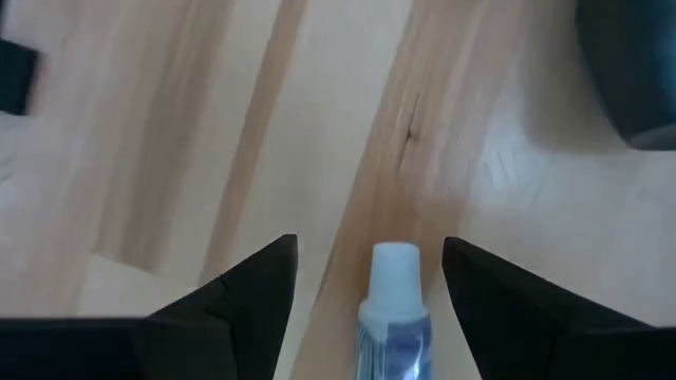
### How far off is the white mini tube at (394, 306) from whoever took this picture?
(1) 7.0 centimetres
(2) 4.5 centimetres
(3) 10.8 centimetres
(3) 10.8 centimetres

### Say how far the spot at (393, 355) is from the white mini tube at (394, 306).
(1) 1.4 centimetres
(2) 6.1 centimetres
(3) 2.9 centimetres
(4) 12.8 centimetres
(1) 1.4 centimetres

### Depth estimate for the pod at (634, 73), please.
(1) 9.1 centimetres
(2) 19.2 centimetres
(1) 9.1 centimetres

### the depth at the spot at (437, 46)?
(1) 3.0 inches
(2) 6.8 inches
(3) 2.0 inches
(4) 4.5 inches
(4) 4.5 inches

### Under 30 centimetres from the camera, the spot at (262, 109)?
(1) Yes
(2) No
(1) Yes

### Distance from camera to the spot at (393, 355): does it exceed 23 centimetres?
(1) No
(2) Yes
(1) No

